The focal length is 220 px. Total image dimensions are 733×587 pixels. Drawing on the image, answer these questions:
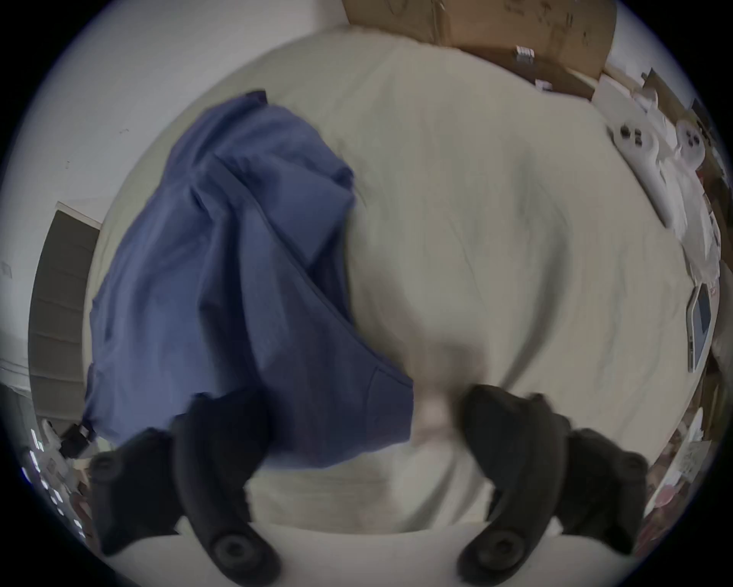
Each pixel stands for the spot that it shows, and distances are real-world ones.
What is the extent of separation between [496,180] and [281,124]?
0.14 meters

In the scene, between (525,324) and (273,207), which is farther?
(273,207)

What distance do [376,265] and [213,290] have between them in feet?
0.30

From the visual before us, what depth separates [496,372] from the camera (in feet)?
0.26

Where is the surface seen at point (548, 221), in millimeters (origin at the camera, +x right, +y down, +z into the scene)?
(95, -38, 83)

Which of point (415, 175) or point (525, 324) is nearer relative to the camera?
point (525, 324)

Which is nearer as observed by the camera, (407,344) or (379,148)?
(407,344)

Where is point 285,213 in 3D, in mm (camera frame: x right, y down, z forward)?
(-42, -41, 102)

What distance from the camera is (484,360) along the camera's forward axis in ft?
0.26

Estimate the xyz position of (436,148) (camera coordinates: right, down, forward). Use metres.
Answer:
(0.041, -0.084, 0.104)

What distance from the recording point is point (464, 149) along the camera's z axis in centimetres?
10.0

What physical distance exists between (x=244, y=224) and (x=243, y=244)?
1.3 cm

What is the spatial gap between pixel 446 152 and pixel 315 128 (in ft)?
0.32

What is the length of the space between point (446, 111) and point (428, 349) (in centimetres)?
15.4

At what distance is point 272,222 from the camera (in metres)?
0.10

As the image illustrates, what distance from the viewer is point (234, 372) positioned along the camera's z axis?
94 mm

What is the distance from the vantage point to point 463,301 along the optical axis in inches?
3.42

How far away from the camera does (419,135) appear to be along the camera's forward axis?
0.354ft

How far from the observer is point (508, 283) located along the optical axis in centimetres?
8.4

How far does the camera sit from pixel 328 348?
9.2 centimetres

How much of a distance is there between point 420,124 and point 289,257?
0.386 ft
